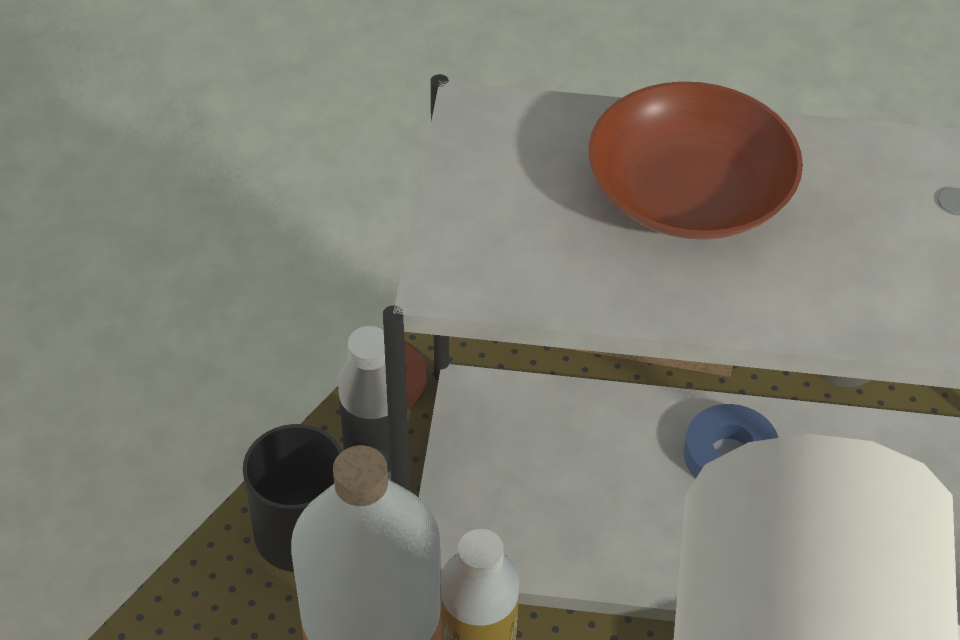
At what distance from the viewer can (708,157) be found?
104.9 cm

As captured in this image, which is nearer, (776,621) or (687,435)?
(776,621)

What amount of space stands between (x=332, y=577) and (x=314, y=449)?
0.937 ft

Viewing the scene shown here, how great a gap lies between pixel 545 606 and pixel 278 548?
0.200 meters

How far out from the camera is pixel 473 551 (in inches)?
42.70

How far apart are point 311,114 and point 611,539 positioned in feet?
4.426

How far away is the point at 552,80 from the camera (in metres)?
2.503

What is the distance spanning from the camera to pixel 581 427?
1297 millimetres

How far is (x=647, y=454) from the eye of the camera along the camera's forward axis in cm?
128.2

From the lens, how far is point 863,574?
0.539 m

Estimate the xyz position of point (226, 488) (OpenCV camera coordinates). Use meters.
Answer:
(-0.312, 0.207, 2.033)

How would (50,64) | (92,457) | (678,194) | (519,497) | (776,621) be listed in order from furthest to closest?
(50,64), (92,457), (519,497), (678,194), (776,621)

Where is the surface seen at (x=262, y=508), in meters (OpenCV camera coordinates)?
(-0.154, 0.134, 1.173)

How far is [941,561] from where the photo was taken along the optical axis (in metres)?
0.563

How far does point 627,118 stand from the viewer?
1048mm

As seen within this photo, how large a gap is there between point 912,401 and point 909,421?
37 mm

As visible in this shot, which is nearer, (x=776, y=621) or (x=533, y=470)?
(x=776, y=621)
